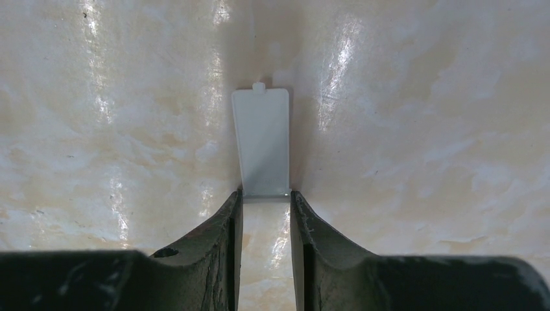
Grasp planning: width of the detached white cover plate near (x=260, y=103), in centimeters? 2.3 cm
